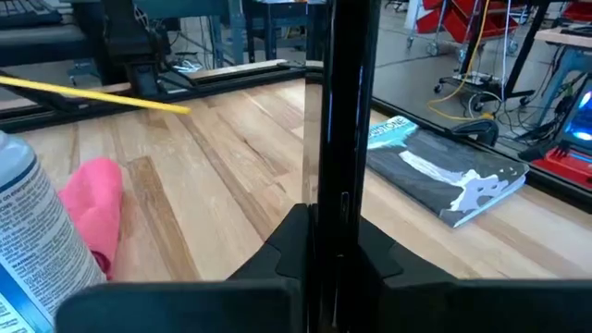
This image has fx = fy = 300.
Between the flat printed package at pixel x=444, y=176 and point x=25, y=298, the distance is 0.418 metres.
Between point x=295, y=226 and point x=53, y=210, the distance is 0.156 metres.
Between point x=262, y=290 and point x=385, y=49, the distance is 4.922 metres.
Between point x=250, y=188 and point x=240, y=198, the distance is 0.022 metres.
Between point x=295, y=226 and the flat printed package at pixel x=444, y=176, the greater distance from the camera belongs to the flat printed package at pixel x=444, y=176.
